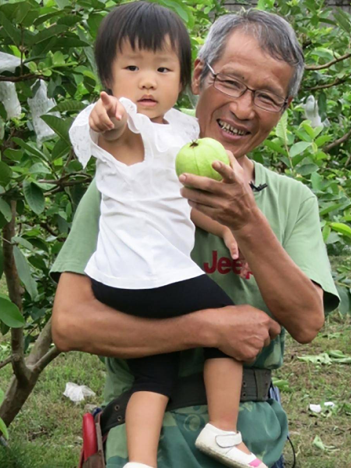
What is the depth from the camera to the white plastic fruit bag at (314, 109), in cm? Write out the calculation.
Edges: (308, 95), (316, 127)
Real size parallel to the image plane ≈ 16.7 cm
Apparent size = √((316 - 308)² + (127 - 95)²) = 33 px
Focal length ≈ 960 px
Distance = focal length × real size / apparent size = 960 × 16.7 / 33 = 485.8 cm
